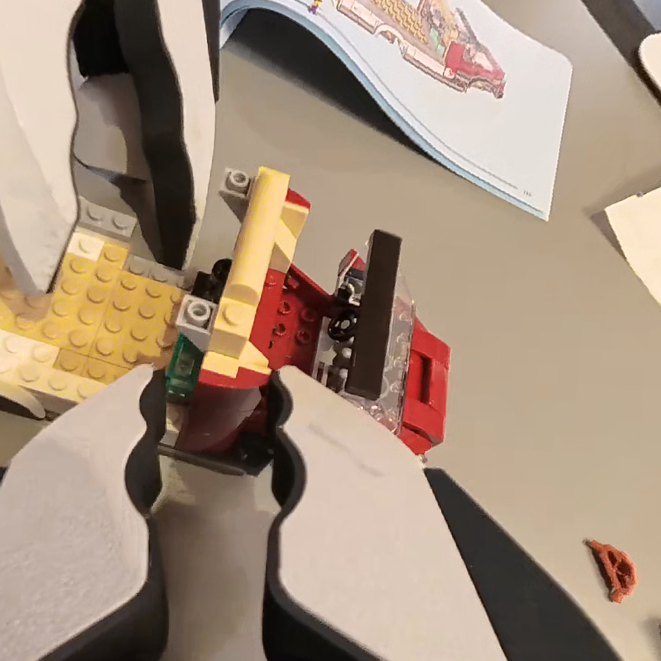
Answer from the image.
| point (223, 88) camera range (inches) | 10.0 |
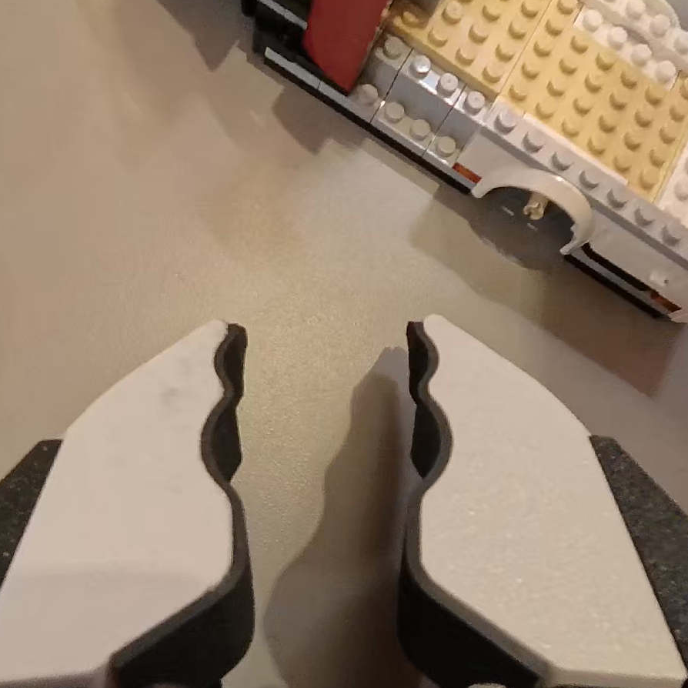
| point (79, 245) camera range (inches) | 5.7 |
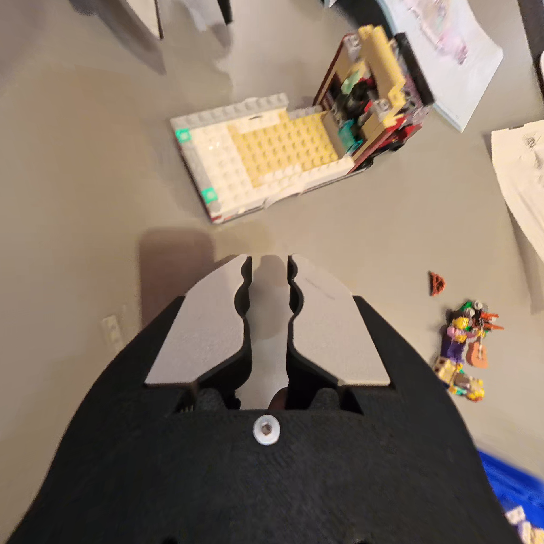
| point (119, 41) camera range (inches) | 6.5 |
